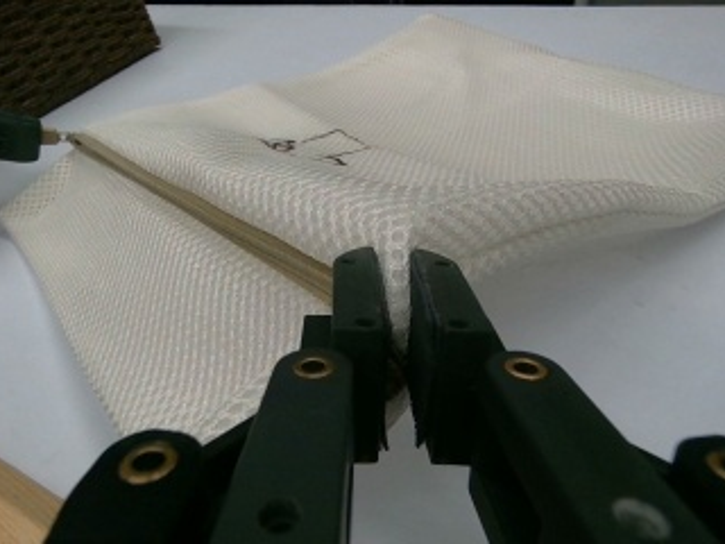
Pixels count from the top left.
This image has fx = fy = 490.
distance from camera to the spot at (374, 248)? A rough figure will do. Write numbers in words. thirteen centimetres
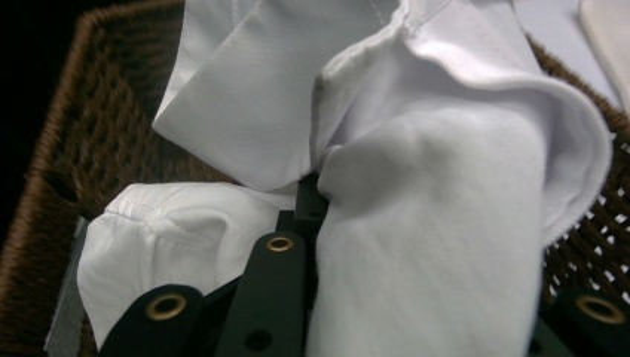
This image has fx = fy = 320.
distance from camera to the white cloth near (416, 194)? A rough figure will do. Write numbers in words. seven centimetres
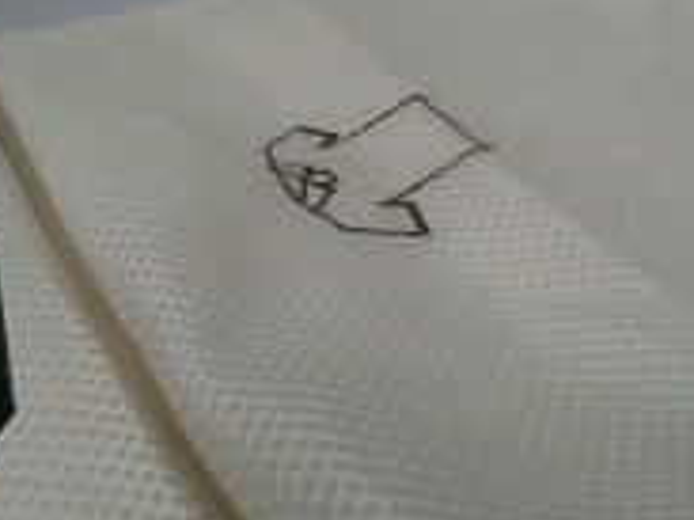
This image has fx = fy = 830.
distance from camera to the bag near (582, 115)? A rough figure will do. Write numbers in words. twenty-five centimetres
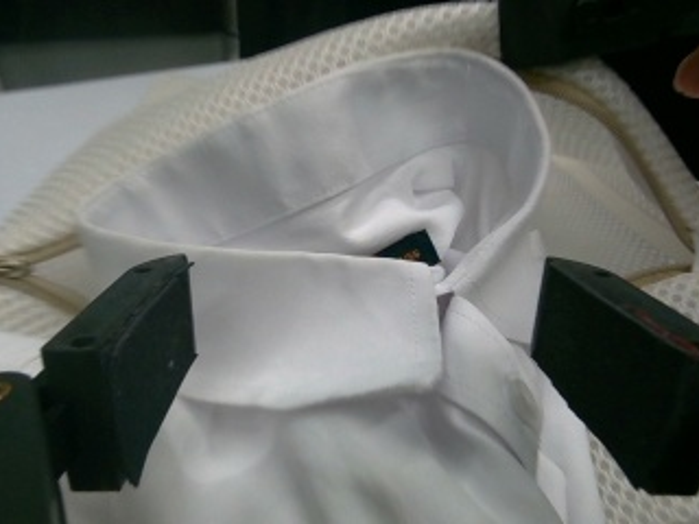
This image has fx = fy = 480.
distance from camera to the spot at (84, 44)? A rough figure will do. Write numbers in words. one hundred thirty-five centimetres
